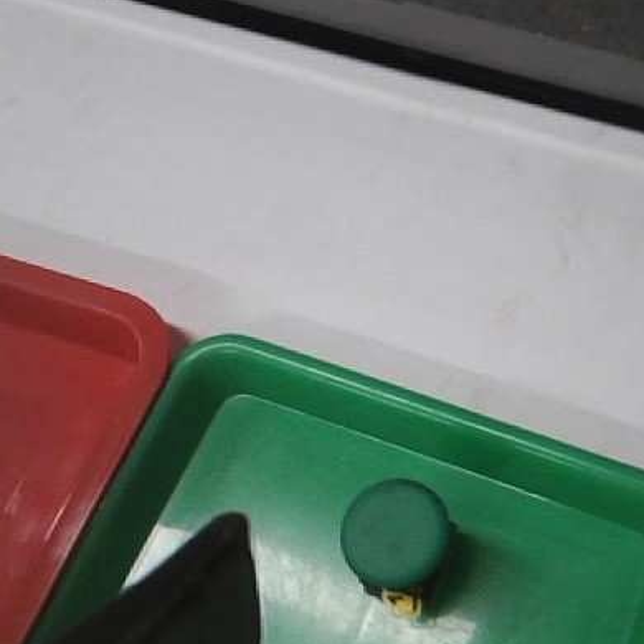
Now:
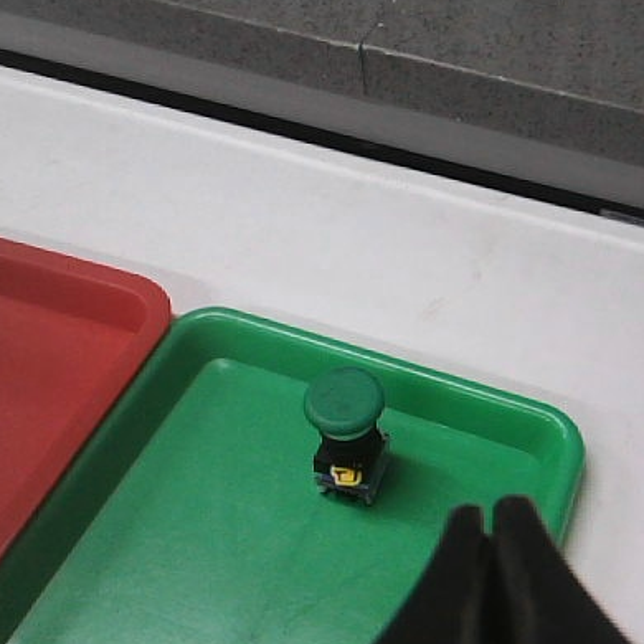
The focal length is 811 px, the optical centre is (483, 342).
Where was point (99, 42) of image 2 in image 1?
out of view
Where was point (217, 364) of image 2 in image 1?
[235, 402]
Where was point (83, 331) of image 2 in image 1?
[67, 354]
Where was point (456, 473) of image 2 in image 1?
[544, 561]
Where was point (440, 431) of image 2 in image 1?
[521, 499]
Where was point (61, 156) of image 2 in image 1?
[23, 87]
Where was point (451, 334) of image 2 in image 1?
[533, 350]
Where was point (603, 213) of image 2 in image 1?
out of view
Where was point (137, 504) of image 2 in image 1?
hidden
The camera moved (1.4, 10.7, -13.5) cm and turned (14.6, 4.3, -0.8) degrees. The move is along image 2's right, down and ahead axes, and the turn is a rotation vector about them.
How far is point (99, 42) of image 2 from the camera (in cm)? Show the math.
In image 1: out of view, so can't triangulate
Depth by eye ≈ 60.6 cm
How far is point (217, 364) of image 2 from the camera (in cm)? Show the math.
In image 1: (235, 402)
Lens distortion: small
Without the rotation = (235, 402) rotated by (-14.6, -4.3, 0.8) degrees = (148, 619)
Shift in y = 619 − 364 = 255 px
Pixels from centre = 619 − 342 = 277 px
Depth = (focal length × move down − pixels from centre × move ahead) ÷ shift = (811 × 10.7 − 277 × (-13.5)) ÷ 255 = (8677.7 − (-3739.5)) ÷ 255 = 12417.2 ÷ 255 = 48.7 cm
